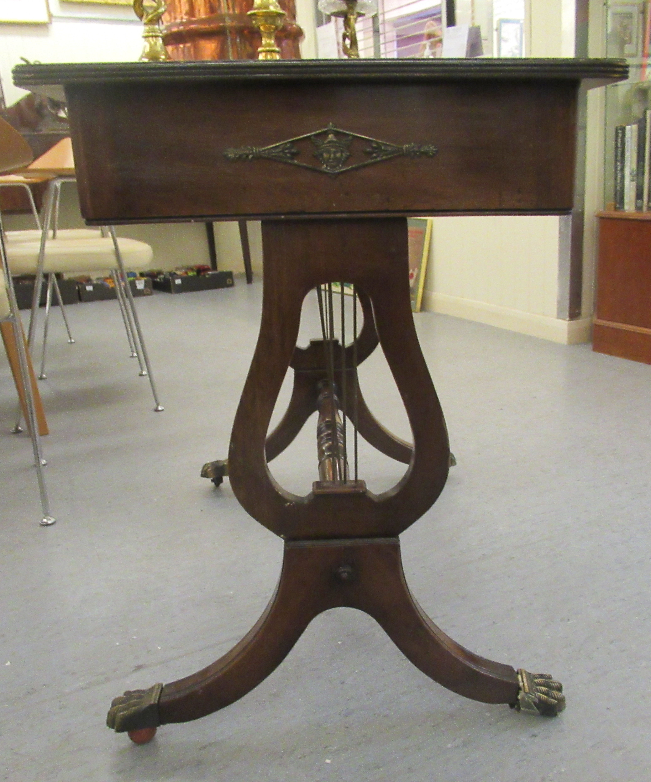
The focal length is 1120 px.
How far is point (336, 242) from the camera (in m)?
1.18
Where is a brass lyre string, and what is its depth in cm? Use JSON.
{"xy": [332, 381], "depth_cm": 131.3}
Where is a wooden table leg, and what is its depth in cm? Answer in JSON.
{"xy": [338, 503], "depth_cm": 126.9}
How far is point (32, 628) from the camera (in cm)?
149.1
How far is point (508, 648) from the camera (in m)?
1.41
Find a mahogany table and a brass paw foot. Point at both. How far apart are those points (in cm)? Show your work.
Mahogany table: at (319, 238), depth ~ 117.8 cm
Brass paw foot: at (135, 710), depth ~ 125.9 cm
Difference in the image plane ~ 56.2 cm
Depth difference = 125.9 - 117.8 = 8.1 cm
Straight-line distance = sqrt(difference in the image plane**2 + depth difference**2) = sqrt(56.2**2 + 8.1**2) = 56.8 cm
